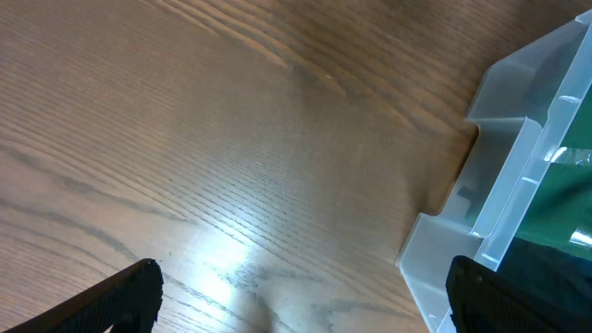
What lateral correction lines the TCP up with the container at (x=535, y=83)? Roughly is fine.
right: 191 mm

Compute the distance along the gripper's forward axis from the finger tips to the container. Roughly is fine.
174 mm

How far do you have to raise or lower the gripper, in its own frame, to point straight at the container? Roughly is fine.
up: 27 mm

